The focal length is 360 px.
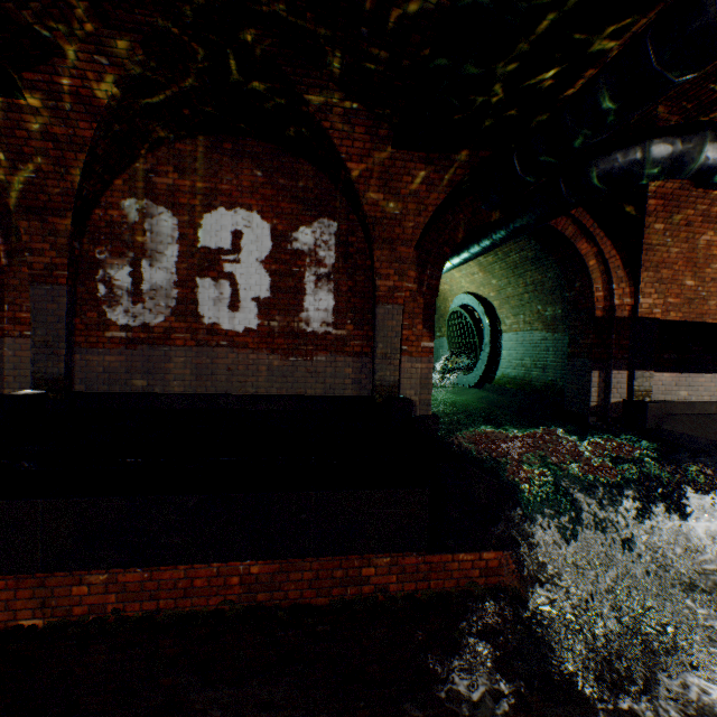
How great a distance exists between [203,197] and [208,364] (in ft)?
8.59

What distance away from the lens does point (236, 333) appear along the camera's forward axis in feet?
18.9

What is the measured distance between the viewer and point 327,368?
602 cm

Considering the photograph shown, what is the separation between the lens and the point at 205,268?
18.6ft

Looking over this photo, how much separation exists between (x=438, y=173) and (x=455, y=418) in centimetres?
599

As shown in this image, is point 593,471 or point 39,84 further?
point 593,471

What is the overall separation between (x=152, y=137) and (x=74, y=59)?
1.28 metres

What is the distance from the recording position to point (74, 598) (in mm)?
3447

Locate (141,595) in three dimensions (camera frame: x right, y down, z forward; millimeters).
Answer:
(-2144, 2343, 3545)

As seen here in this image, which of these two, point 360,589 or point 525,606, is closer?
point 360,589

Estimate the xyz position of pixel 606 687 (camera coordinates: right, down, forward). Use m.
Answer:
(3.24, 4.30, 4.69)

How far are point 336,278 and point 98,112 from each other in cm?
366

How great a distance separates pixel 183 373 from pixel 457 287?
33.7ft

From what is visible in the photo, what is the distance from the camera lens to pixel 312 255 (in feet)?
19.4

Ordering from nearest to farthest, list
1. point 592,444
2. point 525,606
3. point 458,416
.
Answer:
point 525,606
point 592,444
point 458,416

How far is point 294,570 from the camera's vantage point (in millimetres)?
3781

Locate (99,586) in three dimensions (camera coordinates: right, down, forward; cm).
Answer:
(-252, 221, 348)

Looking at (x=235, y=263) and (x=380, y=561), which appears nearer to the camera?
(x=380, y=561)

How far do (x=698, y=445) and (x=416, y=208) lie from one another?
5.58 metres

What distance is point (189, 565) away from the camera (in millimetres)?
3609

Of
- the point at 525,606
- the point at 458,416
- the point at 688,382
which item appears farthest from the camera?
the point at 458,416

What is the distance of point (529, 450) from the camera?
6379 mm

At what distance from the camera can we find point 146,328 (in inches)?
218
